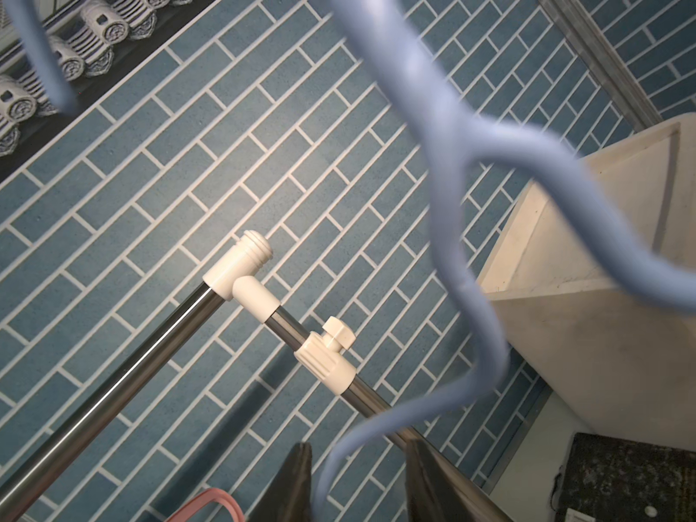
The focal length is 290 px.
Prompt: What depth does the camera see pixel (152, 319) at?
Response: approx. 42.6 centimetres

Prompt: In terms of depth, which comes first from the camera: pixel (483, 320) or pixel (264, 59)?
Response: pixel (483, 320)

Prompt: what depth is pixel (674, 68) at
Response: approx. 55.0 centimetres

Prompt: Let me know the depth of pixel (177, 105).
Response: approx. 46.1 centimetres

Prompt: What's the range from the camera to pixel (126, 318)?
Response: approx. 42.0 centimetres

Prompt: At what distance from the camera does pixel (68, 64) appear?
Response: approx. 41.7 centimetres

